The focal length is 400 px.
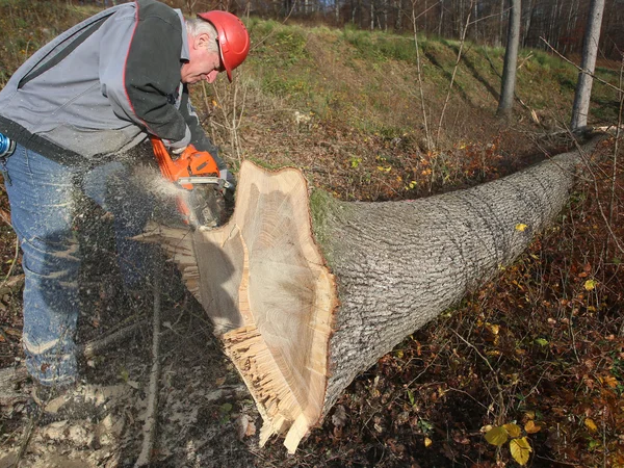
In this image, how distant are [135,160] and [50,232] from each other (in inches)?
25.5

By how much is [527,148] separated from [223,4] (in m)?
5.13

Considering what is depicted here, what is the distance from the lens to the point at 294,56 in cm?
999

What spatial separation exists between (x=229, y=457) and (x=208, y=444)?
0.48 ft

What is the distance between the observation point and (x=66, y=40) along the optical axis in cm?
213

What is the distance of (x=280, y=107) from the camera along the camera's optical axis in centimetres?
668

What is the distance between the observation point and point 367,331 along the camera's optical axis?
2038mm

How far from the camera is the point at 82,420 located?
7.83 ft

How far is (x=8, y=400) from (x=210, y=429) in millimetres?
1208

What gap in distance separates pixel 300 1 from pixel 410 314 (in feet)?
57.0

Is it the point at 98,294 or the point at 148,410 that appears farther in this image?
the point at 98,294

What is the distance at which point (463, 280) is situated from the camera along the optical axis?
8.36 ft

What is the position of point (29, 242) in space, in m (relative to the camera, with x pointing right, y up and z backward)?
(-1.54, -0.05, -2.30)

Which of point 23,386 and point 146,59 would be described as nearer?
point 146,59

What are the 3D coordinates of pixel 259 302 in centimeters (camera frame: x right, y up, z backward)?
(-27, -35, -208)

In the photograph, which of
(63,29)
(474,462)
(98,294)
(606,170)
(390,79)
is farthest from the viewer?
(390,79)

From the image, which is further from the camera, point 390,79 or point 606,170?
point 390,79

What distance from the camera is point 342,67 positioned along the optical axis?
10770 mm

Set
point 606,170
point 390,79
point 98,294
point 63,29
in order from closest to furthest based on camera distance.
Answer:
point 98,294 → point 606,170 → point 63,29 → point 390,79

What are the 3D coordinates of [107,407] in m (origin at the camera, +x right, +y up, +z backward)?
(-1.20, -1.02, -2.44)

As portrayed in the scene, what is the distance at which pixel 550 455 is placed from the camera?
174cm

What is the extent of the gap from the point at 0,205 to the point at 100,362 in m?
1.88

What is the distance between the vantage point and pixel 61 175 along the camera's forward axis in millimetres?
2253
